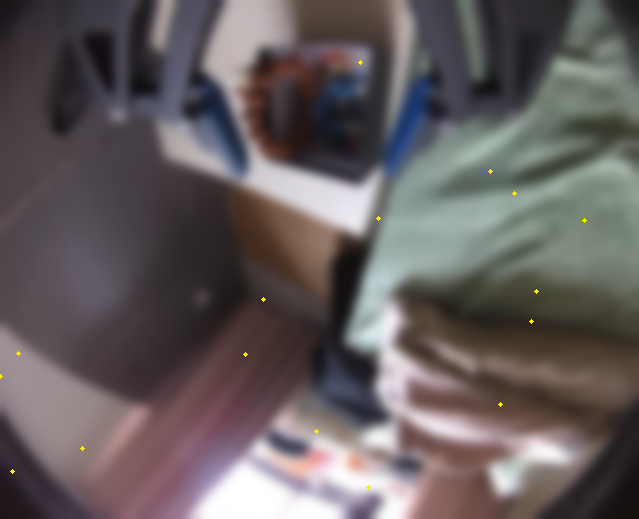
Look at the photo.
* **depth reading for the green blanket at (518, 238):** 192 millimetres.
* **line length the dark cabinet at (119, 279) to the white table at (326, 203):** 910 millimetres.
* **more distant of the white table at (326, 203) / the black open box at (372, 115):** The white table.
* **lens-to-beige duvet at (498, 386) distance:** 228 millimetres.
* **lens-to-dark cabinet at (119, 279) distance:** 721 millimetres.
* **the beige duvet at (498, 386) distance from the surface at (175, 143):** 672 millimetres.
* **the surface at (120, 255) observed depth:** 699 millimetres.
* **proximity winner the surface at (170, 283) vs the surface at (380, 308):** The surface at (380, 308).
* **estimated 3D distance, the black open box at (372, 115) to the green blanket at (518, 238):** 192 millimetres.
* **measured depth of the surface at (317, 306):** 1382 millimetres.
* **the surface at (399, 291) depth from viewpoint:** 341 millimetres.
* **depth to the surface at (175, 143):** 385 millimetres.
